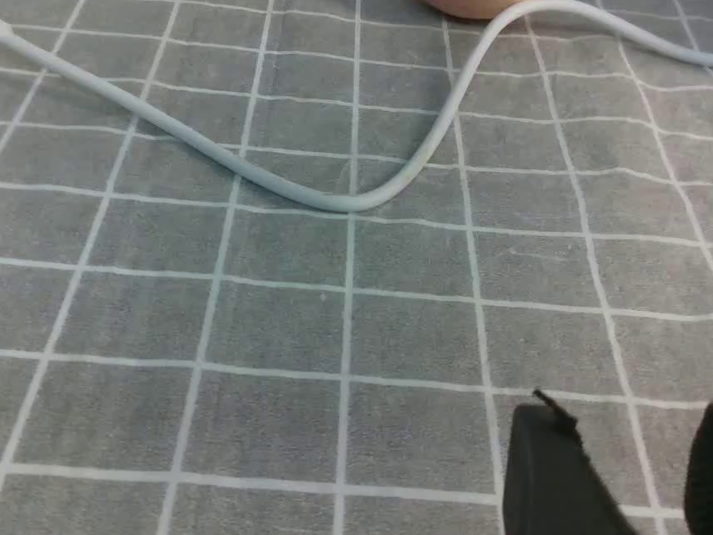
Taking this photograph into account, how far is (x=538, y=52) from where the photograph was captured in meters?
0.388

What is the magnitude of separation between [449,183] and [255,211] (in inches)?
3.32

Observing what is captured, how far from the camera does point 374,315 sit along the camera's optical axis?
0.269 metres

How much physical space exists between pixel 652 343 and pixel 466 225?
0.082 m

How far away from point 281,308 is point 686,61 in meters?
0.266

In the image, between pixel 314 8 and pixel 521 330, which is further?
pixel 314 8

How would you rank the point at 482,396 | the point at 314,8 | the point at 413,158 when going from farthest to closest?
the point at 314,8 → the point at 413,158 → the point at 482,396

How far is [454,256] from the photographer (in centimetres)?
29.3

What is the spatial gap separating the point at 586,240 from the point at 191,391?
0.164 meters

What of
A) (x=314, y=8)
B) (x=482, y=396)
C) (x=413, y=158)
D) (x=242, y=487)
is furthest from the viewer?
(x=314, y=8)

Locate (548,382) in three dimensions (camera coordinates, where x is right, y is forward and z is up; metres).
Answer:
(0.064, 0.252, -0.038)

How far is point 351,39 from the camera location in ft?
1.254

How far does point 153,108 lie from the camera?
12.66 inches

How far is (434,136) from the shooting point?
0.328m

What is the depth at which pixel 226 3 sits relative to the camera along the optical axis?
41.0cm

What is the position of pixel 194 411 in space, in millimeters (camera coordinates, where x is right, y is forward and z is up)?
(-48, 224, -43)

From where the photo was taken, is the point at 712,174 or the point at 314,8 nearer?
the point at 712,174

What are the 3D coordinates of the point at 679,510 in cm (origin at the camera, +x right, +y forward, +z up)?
(4.9, 11.6, -3.7)

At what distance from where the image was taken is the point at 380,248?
29.2 cm

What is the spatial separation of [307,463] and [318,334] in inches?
1.99

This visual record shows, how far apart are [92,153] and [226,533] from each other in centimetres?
16.9

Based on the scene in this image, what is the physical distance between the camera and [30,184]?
280 millimetres

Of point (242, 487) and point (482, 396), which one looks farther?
point (482, 396)
